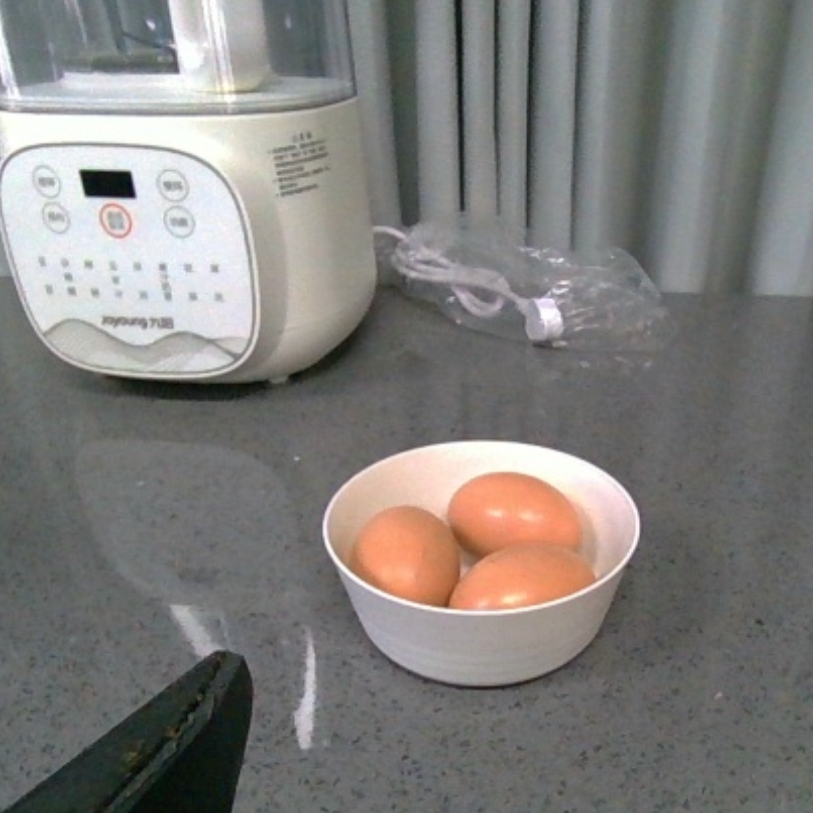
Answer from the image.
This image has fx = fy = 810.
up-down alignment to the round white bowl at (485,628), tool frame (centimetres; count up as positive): -9.8
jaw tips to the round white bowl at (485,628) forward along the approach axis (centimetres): 12.8
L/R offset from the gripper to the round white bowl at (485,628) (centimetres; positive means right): -1.2
